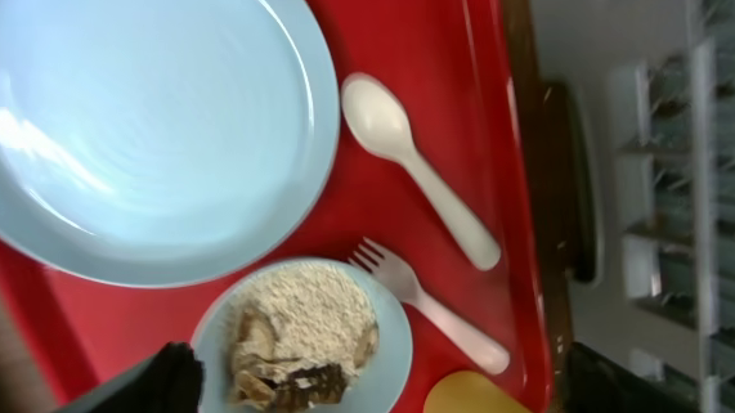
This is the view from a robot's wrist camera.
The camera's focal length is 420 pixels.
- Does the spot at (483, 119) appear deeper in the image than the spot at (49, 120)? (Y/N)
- Y
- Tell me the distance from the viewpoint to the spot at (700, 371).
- 9.4 inches
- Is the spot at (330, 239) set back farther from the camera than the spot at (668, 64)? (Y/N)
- Y
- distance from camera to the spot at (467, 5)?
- 10.4 inches
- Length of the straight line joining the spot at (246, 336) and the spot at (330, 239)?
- 3.0 inches
